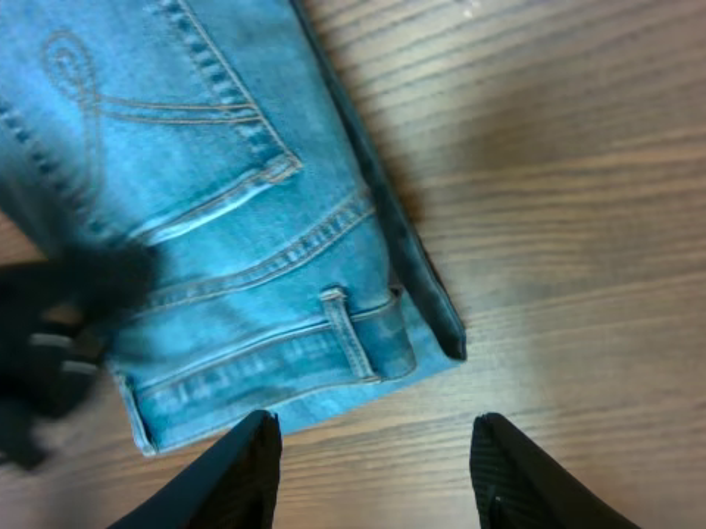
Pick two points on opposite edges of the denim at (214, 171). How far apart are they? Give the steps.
Actual size ≈ 19.1 cm
Edge pixels: (52, 255), (349, 103)
Apparent size = √((349 − 52)² + (255 − 103)²) = 334 px
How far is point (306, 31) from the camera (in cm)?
23.7
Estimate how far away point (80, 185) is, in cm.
25.1
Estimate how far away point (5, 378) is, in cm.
20.4
